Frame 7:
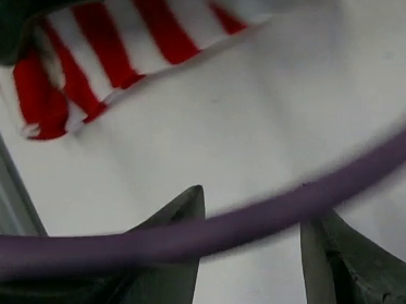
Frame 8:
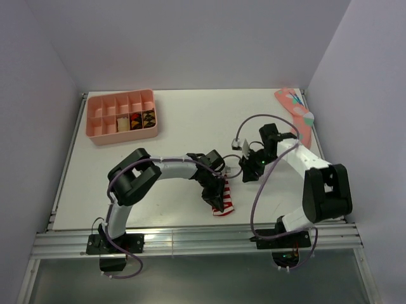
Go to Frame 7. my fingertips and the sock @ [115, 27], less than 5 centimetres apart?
No
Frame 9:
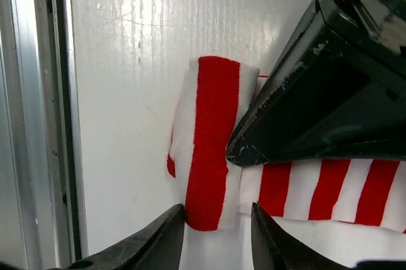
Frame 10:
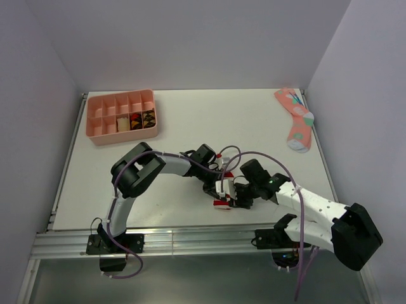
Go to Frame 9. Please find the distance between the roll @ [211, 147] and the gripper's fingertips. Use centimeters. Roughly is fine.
Close to 3 centimetres.
